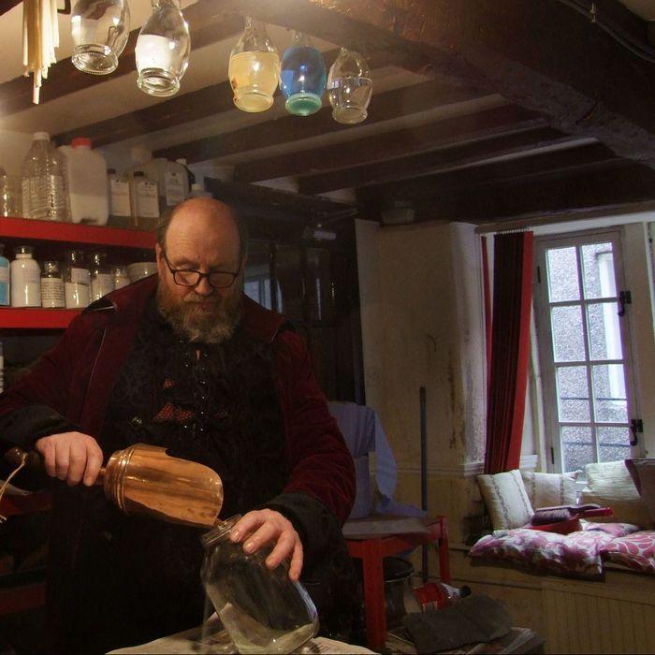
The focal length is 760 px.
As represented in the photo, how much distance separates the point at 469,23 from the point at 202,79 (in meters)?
1.12

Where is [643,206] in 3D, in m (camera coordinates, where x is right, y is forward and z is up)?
(1.51, 3.63, 0.58)

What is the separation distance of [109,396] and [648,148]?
178 cm

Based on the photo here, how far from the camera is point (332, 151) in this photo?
3199 mm

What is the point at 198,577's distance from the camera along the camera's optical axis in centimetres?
130

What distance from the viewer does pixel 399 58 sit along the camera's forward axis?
5.04ft

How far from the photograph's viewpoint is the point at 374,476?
370 centimetres

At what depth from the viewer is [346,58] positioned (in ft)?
5.45

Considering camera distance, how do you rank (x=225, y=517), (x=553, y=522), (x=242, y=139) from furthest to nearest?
1. (x=553, y=522)
2. (x=242, y=139)
3. (x=225, y=517)

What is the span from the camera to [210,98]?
95.5 inches

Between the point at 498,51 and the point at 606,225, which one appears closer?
the point at 498,51

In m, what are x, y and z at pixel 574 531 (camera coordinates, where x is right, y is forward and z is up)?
(1.17, 3.61, -0.97)

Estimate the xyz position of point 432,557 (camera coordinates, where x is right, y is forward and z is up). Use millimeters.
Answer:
(535, 3865, -1168)

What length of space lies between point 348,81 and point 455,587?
2.79 meters

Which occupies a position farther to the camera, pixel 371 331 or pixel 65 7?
pixel 371 331

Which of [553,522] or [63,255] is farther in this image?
[553,522]

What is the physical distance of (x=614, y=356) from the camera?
13.2 ft

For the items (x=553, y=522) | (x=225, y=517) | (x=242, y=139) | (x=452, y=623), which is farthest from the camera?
(x=553, y=522)

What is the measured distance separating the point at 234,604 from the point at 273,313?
769 mm

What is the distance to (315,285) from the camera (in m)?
3.92

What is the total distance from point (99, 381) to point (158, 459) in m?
0.52

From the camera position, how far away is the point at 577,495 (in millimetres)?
4012

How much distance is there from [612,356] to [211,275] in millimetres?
3110
